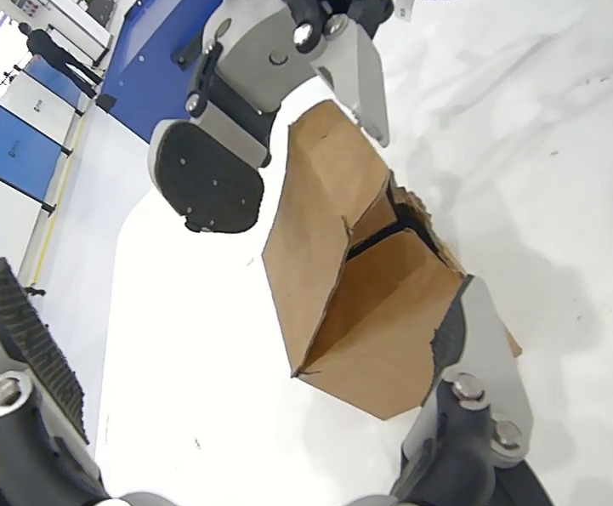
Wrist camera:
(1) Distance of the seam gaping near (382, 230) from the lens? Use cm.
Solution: Around 15.0 centimeters
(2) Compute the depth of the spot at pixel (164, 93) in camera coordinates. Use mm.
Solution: Around 605 millimeters
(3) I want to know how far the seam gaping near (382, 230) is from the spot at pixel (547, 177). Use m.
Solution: Around 0.147 meters
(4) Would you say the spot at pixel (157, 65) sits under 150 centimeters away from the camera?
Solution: Yes
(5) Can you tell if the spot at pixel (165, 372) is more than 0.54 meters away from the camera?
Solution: No
